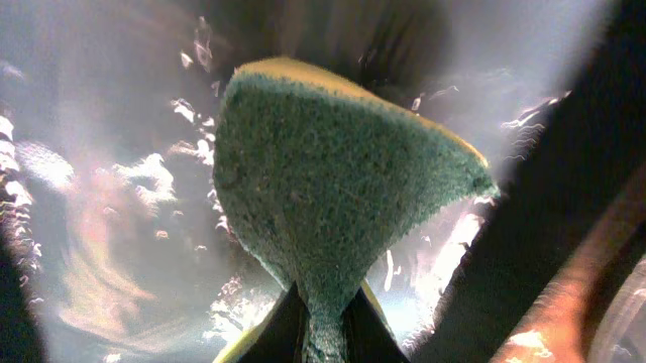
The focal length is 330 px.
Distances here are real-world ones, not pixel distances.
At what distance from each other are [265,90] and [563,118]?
0.315 feet

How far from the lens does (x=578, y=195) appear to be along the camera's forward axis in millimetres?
99

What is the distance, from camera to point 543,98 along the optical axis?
108mm

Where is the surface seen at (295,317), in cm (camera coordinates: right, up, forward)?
(-0.7, -2.9, 7.0)

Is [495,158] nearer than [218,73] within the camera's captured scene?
No

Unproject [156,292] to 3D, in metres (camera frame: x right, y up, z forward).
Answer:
(-0.072, -0.047, 0.138)

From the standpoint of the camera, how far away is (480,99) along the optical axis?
106 mm

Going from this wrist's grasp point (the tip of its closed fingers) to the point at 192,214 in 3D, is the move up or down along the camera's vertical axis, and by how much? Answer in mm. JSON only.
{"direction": "up", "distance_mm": 22}

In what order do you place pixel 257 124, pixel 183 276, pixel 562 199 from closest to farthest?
pixel 257 124 → pixel 562 199 → pixel 183 276

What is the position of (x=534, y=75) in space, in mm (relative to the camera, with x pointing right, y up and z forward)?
(67, 34, 104)

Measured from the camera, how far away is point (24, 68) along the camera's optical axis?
91 mm

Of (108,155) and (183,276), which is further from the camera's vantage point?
(183,276)

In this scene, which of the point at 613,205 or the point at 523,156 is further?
the point at 523,156

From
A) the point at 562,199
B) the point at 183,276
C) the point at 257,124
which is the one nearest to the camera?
the point at 257,124

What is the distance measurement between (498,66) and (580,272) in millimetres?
121

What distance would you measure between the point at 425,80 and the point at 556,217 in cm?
6.2

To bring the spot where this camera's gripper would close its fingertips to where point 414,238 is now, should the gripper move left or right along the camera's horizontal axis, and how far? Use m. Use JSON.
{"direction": "right", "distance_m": 0.037}

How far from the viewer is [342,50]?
0.315 feet

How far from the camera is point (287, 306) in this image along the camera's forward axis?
0.07 meters

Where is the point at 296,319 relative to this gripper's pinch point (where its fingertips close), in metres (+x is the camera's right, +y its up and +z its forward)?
(-0.005, 0.005, -0.026)

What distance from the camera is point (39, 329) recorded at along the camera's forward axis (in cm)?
14.1

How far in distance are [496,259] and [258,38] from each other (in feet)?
0.38

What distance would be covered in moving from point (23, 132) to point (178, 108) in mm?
48

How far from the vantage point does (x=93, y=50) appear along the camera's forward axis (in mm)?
91

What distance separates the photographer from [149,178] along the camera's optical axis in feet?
0.36

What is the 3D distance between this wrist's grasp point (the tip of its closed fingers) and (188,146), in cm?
6.4

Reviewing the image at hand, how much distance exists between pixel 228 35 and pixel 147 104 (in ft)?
0.11
